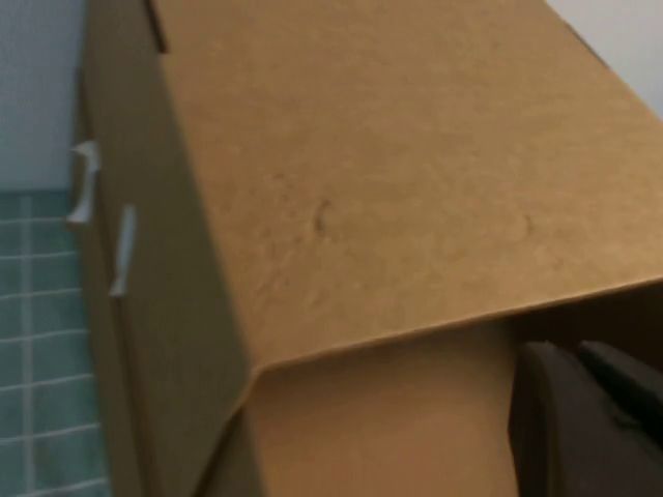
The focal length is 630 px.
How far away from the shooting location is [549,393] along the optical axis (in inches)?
3.73

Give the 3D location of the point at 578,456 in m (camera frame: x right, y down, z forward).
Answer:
(0.031, 0.024, 0.077)

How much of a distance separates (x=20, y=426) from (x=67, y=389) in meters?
0.033

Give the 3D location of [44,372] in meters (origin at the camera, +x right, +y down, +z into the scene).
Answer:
(-0.175, 0.072, 0.394)

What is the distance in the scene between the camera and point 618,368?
0.337 ft

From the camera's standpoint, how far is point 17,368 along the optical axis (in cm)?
39.0

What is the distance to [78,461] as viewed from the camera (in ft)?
1.201

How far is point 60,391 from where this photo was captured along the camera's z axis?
389mm

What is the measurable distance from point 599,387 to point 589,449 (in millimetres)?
21

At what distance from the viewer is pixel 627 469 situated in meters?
0.074

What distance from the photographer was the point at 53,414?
379 millimetres

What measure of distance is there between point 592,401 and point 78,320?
0.388 meters

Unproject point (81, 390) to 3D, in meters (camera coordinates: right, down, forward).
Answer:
(-0.151, 0.083, 0.393)

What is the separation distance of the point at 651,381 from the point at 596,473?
0.033m

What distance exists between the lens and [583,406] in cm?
9.0

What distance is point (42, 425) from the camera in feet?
1.226

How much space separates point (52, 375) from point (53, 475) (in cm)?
6.4

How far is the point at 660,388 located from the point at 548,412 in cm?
2.0
